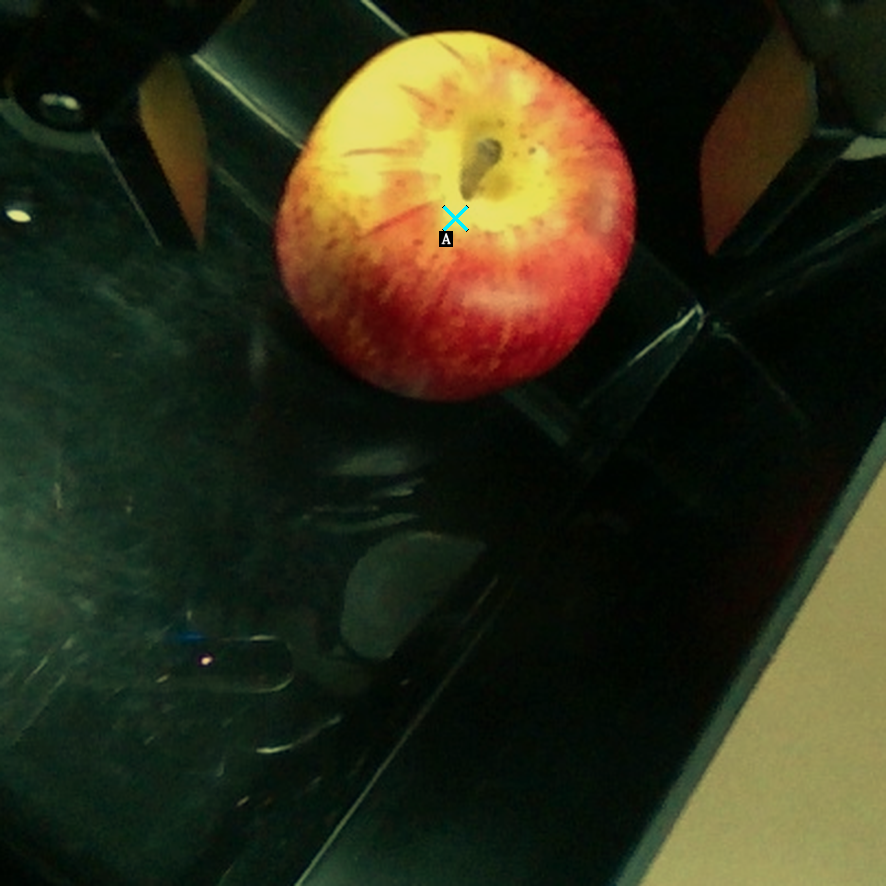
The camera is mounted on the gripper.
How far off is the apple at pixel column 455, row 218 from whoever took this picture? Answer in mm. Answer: 153 millimeters.
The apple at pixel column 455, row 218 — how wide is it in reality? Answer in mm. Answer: 64 millimeters.
